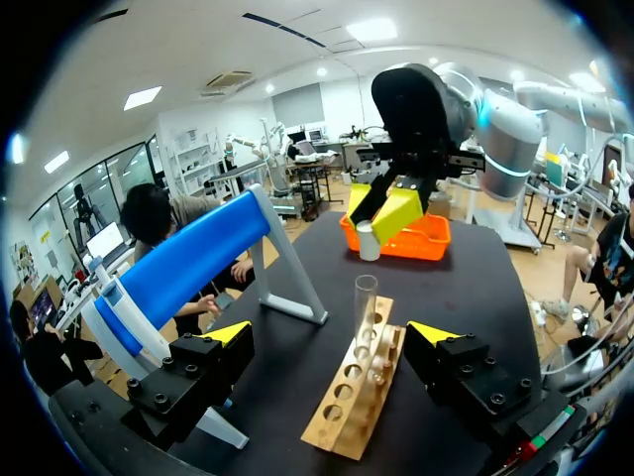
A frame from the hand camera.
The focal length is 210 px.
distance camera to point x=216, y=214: 237 millimeters
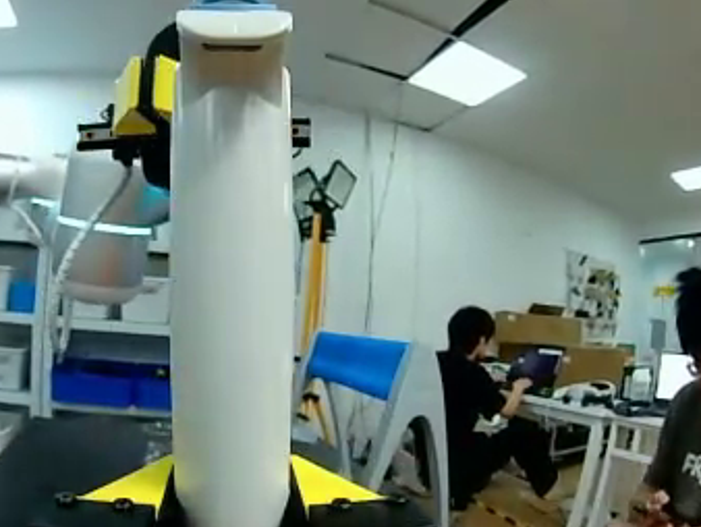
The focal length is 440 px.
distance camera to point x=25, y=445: 602 millimeters
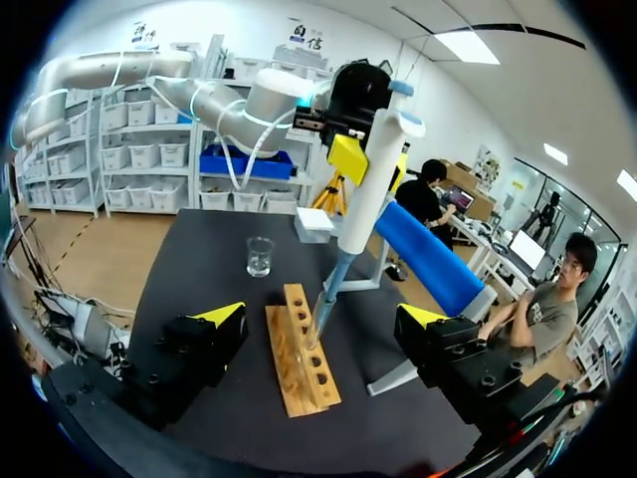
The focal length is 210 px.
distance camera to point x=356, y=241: 177 millimeters
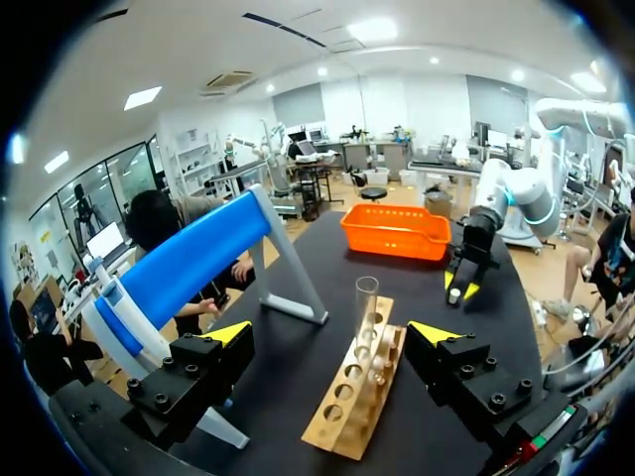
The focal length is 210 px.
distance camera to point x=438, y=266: 486 millimeters
